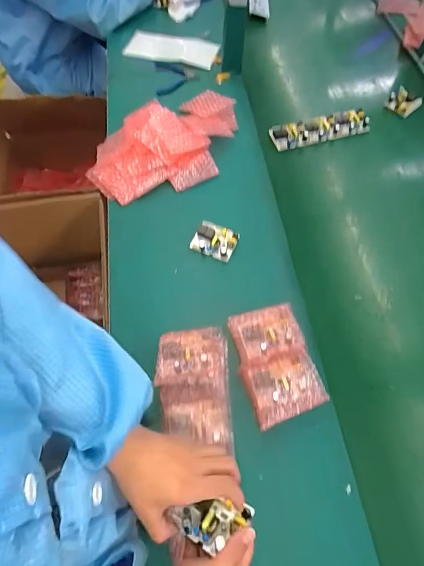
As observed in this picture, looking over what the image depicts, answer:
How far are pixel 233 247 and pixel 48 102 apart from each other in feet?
3.391

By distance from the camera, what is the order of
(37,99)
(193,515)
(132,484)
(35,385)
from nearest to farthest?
1. (35,385)
2. (132,484)
3. (193,515)
4. (37,99)

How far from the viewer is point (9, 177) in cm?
145.4

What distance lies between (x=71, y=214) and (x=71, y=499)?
1.967 feet

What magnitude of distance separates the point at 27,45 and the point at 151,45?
1.553ft

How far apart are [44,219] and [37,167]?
2.675ft

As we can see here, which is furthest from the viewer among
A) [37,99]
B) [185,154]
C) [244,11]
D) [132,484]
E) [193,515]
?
[37,99]

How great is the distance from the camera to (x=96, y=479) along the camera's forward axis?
0.363 metres

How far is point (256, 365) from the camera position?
0.577 metres

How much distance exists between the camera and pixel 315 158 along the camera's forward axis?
0.837 metres

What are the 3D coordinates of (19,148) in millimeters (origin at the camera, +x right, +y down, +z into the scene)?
(-764, -535, 1419)

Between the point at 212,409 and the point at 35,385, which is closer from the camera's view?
the point at 35,385

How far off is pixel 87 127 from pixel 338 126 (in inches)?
36.67

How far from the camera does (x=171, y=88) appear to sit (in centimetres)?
93.8

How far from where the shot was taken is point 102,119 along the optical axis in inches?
51.35

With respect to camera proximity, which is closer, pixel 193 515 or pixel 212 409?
pixel 193 515

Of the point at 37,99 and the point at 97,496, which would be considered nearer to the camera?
the point at 97,496

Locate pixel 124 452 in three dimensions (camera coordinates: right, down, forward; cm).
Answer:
(-9.2, 17.8, 39.1)

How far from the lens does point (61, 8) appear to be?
3.262ft

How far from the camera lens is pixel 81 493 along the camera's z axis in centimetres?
34.5

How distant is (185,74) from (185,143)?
30.9 centimetres

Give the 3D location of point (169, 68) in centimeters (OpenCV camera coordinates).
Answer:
(-11.4, -57.5, 94.9)

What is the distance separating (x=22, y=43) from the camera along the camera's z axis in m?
1.128
